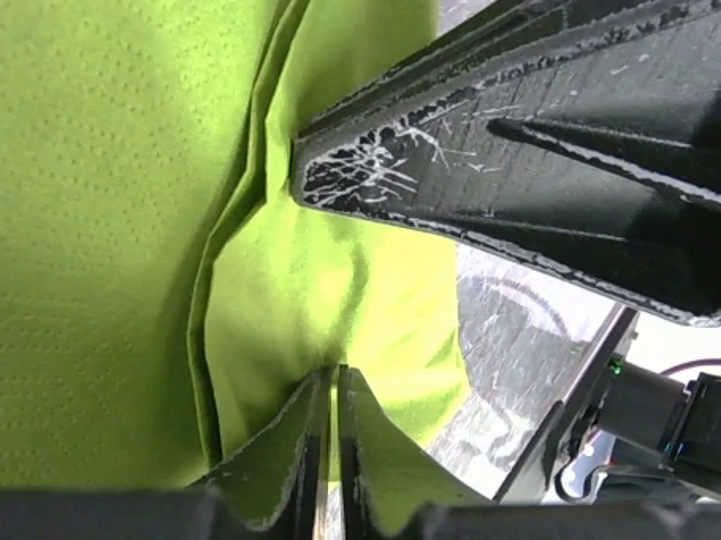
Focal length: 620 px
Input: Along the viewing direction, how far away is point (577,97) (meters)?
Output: 0.10m
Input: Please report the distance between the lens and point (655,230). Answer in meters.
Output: 0.12m
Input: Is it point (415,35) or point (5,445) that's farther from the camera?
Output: Point (415,35)
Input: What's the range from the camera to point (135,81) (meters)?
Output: 0.09m
